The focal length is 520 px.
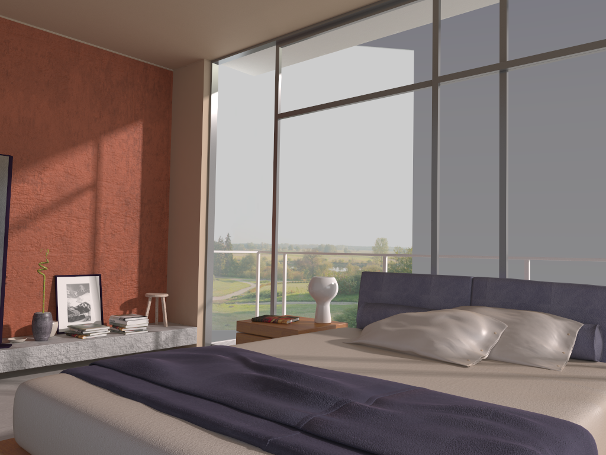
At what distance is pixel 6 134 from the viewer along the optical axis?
15.5 ft

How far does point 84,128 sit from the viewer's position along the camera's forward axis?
17.3 ft

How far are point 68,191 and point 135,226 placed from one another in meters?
0.80

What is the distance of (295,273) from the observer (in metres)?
22.8

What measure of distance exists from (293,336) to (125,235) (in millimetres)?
3039

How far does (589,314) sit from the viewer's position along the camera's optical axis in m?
2.80

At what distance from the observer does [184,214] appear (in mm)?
5805

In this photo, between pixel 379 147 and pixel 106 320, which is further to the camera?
pixel 379 147

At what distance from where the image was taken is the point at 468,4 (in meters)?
4.35

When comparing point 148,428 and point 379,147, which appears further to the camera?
point 379,147

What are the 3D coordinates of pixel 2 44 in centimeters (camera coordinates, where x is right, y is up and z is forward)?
(-270, 164, 472)

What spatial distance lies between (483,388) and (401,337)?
0.74m

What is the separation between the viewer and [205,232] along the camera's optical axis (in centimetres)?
567

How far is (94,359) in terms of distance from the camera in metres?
5.15

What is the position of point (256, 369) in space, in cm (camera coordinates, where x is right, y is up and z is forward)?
(-19, -58, 215)

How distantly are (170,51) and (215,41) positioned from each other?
0.59 m

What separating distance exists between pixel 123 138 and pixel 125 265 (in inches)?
52.9

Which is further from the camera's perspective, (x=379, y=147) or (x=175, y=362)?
(x=379, y=147)

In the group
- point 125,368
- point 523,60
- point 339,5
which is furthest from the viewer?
point 339,5

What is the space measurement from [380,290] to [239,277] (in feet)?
62.7

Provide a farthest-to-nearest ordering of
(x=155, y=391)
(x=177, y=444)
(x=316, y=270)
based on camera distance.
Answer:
(x=316, y=270) > (x=155, y=391) > (x=177, y=444)

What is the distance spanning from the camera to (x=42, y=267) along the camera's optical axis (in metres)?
4.60

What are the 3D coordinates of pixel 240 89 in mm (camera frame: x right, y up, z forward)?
(-2707, 5992, 22757)
